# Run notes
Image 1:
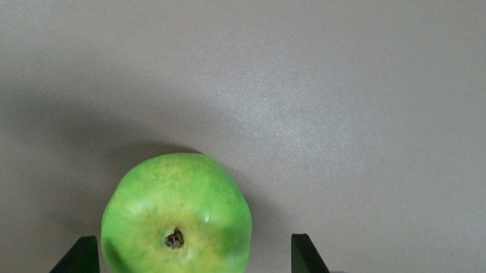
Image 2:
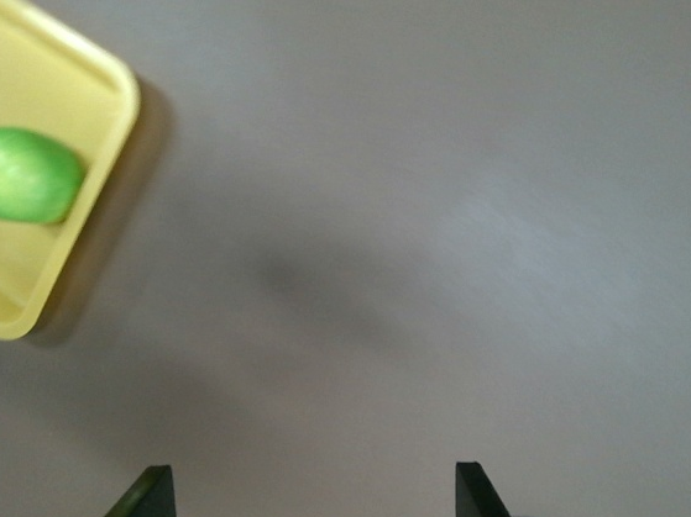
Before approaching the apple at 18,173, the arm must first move 9.2 inches left and 5.1 inches up.
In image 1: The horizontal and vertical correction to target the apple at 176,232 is 0.3 inches left and 0.5 inches up.
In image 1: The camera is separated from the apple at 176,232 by 5.6 inches.
